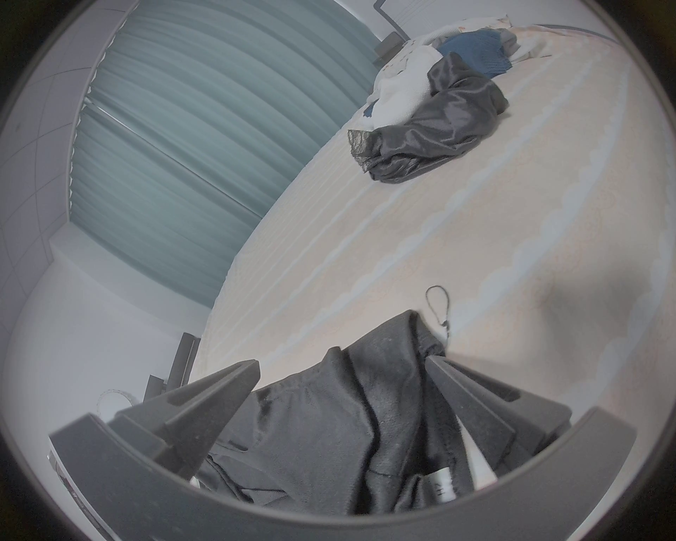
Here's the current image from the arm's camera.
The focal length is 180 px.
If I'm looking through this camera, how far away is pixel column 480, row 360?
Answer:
I'd estimate 8 centimetres.
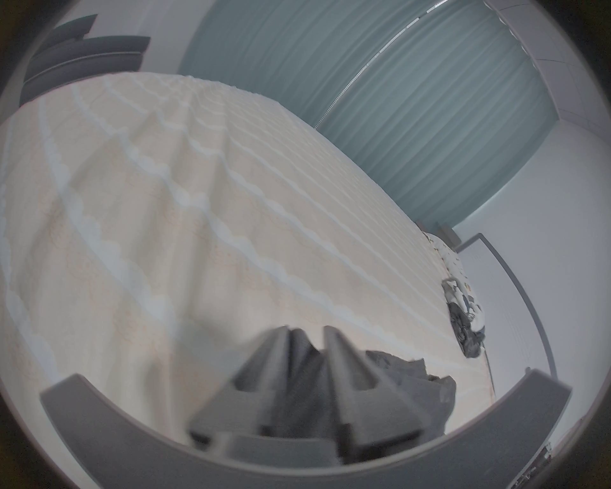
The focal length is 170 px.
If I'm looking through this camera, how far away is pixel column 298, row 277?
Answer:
I'd estimate 15 centimetres.
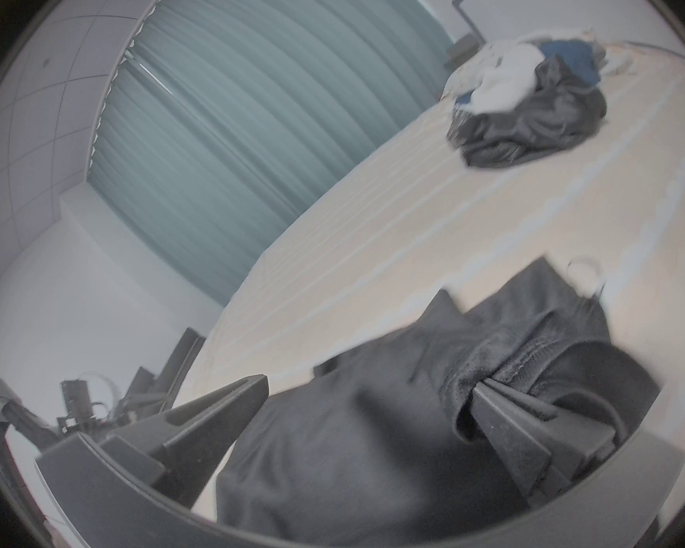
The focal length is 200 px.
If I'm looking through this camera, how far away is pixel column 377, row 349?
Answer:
I'd estimate 15 centimetres.
